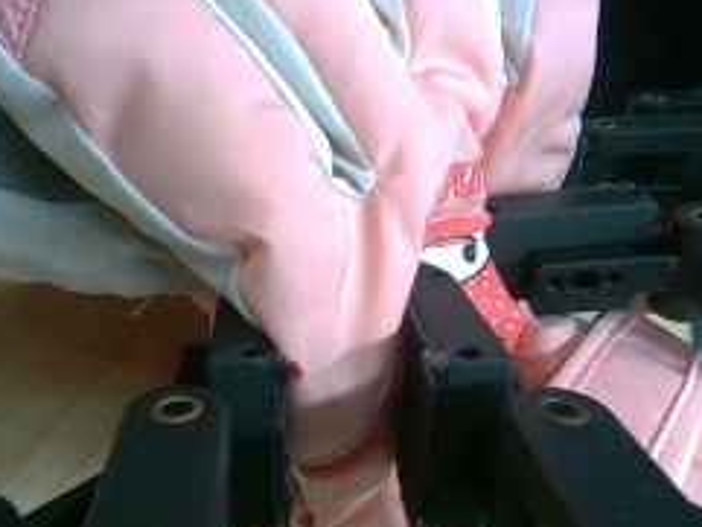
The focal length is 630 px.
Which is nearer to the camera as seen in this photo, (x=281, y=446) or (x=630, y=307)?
(x=281, y=446)

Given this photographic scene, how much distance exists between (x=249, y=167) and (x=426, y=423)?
0.04 metres

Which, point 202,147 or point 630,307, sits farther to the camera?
point 630,307

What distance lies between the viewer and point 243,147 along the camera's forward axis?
0.07m

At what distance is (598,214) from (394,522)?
0.06 m

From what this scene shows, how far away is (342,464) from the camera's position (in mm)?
93

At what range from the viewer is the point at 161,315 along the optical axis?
0.16 meters

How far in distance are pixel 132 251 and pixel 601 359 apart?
0.07 metres

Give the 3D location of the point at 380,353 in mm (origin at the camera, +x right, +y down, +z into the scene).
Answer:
(4, 13, 90)

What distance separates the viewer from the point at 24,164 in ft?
0.26

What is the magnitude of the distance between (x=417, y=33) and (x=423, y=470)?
0.185 feet

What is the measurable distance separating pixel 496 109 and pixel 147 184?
0.05 metres

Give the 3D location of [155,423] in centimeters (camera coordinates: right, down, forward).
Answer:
(-2.1, 1.8, 6.7)

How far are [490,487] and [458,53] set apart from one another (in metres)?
0.06

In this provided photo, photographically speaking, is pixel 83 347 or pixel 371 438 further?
pixel 83 347

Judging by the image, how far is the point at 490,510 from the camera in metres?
0.08

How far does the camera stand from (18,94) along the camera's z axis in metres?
0.07

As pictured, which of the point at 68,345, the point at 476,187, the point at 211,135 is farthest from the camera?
the point at 68,345

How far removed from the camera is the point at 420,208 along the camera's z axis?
8.7cm

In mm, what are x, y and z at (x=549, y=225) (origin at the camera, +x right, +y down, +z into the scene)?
(30, -6, 103)

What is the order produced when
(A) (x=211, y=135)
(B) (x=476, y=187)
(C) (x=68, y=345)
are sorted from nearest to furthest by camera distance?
(A) (x=211, y=135) < (B) (x=476, y=187) < (C) (x=68, y=345)

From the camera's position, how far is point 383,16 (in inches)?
3.22

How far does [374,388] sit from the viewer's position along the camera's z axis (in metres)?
0.09
